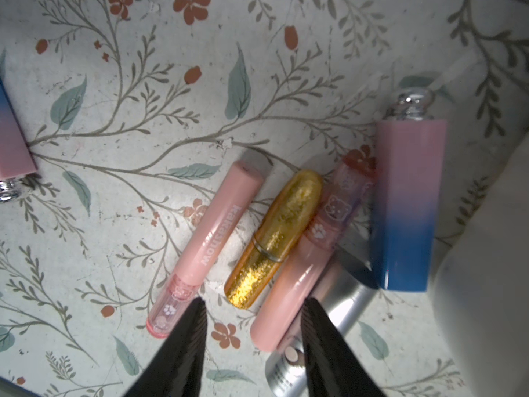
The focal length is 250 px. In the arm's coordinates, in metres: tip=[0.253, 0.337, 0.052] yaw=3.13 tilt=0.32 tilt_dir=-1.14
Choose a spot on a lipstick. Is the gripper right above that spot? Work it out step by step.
Lipstick: pixel (274, 238)
Where the gripper would land: (267, 271)
Error right in the image ≈ 0.004 m
Error up in the image ≈ 0.017 m
Image right, in the arm's axes = (cos(yaw), sin(yaw)) = (cos(3.13), sin(3.13)) = (-1.000, 0.012)
Image up, in the arm's axes = (-sin(yaw), cos(yaw)) = (-0.012, -1.000)
Move = error right × image right + error up × image up = 0.004 × (-1.000, 0.012) + 0.017 × (-0.012, -1.000) = (-0.004, -0.017) m
New position = tip + move = (0.253, 0.337) + (-0.004, -0.017) = (0.249, 0.320) m
Distance to move = √((-0.004)² + (-0.017)²) = 0.017 m
Lined up (within 0.02 m)? 0.017 < 0.02, so yes
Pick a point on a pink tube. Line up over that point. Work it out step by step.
Pink tube: pixel (217, 230)
Where the gripper would land: (267, 271)
Error right in the image ≈ -0.025 m
Error up in the image ≈ 0.018 m
Image right, in the arm's axes = (cos(yaw), sin(yaw)) = (cos(3.13), sin(3.13)) = (-1.000, 0.012)
Image up, in the arm's axes = (-sin(yaw), cos(yaw)) = (-0.012, -1.000)
Move = error right × image right + error up × image up = -0.025 × (-1.000, 0.012) + 0.018 × (-0.012, -1.000) = (0.025, -0.018) m
New position = tip + move = (0.253, 0.337) + (0.025, -0.018) = (0.278, 0.319) m
Distance to move = √(0.025² + (-0.018)²) = 0.031 m
Lined up already (within 0.02 m)? 0.031 ≥ 0.02, so no
